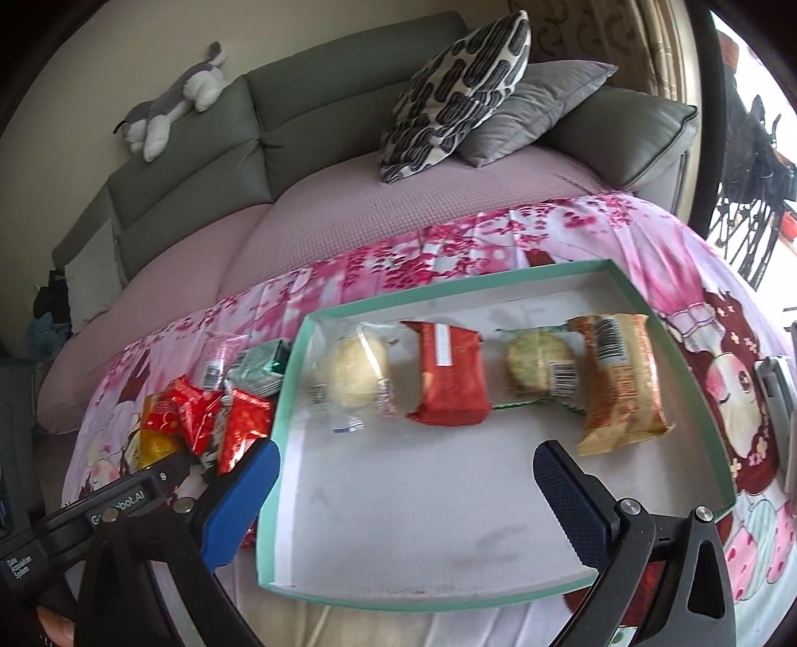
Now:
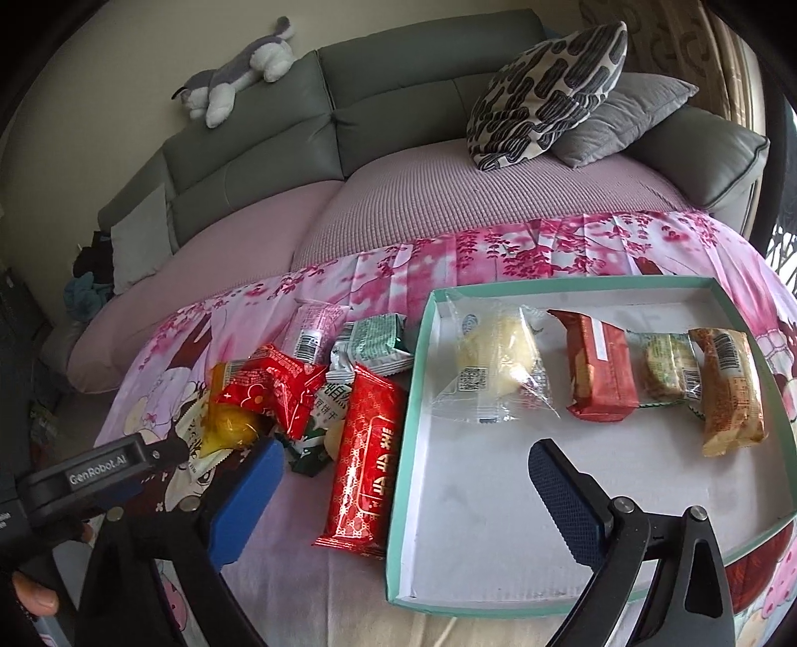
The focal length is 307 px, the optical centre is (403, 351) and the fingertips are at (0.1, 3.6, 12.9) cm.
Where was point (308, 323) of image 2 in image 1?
[212, 355]
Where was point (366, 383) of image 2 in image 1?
[242, 404]
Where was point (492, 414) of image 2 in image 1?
[344, 424]
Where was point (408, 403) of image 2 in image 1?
[275, 419]
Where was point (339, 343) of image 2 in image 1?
[231, 371]
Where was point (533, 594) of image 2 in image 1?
[393, 591]
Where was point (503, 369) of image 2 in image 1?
[343, 384]
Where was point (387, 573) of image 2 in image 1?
[257, 562]
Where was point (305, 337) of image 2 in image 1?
[210, 367]
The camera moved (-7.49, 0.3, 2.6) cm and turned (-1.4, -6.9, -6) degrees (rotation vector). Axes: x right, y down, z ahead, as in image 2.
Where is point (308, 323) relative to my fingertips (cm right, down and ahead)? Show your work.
Same point in image 1: (212, 355)
Lens distortion: too large to triangulate
Depth by eye ≈ 26.5 cm
Right of the camera ≈ -8.6 cm
Down from the camera ≈ -2.5 cm
Offset = (right, down, depth) − fingertips = (-8.6, -2.5, 26.5) − (0.1, 3.6, 12.9) = (-8.7, -6.1, 13.6) cm
Between the fingers? no
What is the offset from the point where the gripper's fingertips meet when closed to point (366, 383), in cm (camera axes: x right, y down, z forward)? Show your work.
Same point in image 1: (242, 404)
Lens distortion: too large to triangulate
Depth by eye ≈ 19.3 cm
Right of the camera = (x − centre x) × depth ÷ focal length = (366 − 403) × 19.3 ÷ 307 = -2.3 cm
Down from the camera = (y − centre y) × depth ÷ focal length = (383 − 351) × 19.3 ÷ 307 = 2.0 cm
Offset = (right, down, depth) − fingertips = (-2.3, 2.0, 19.3) − (0.1, 3.6, 12.9) = (-2.4, -1.6, 6.4) cm
Between the fingers? no
